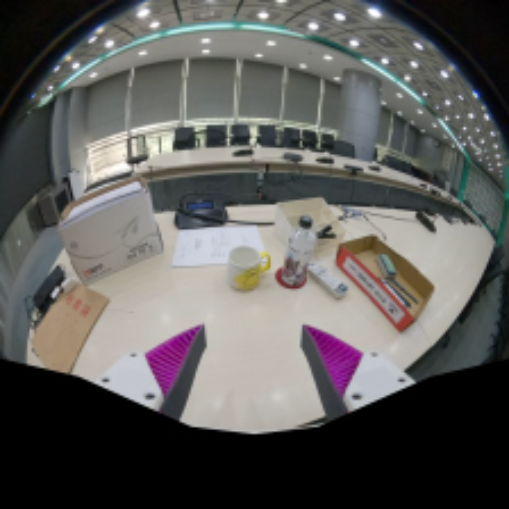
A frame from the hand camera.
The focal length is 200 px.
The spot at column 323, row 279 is 1.0 inches above the tabletop.
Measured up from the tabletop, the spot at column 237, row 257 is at 2.5 inches.
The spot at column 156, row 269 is 0.0 inches above the tabletop.
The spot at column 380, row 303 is 0.6 inches above the tabletop.
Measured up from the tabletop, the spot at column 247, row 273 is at 2.6 inches.
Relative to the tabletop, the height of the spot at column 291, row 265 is 2.9 inches.
